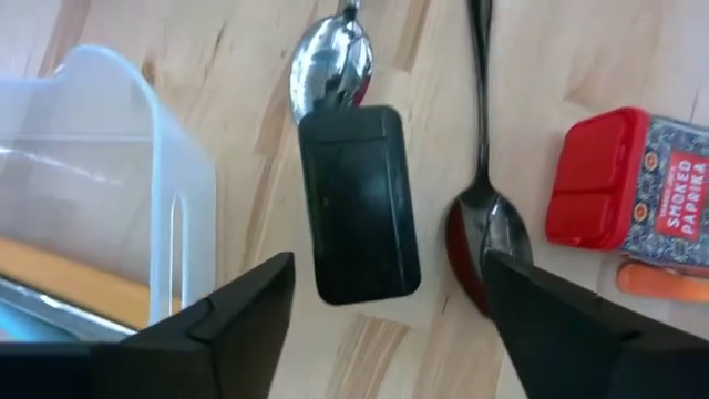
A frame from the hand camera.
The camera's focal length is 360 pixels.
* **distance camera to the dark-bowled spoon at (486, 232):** 16.8 cm
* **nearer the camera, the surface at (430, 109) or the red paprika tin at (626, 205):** the red paprika tin at (626, 205)
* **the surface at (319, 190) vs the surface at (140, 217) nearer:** the surface at (319, 190)
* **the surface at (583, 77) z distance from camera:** 20.1 cm
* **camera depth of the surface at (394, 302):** 18.6 cm
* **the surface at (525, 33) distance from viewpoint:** 19.8 cm
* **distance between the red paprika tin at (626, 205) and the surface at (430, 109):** 9.9 cm
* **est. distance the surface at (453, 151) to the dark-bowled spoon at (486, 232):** 4.9 cm
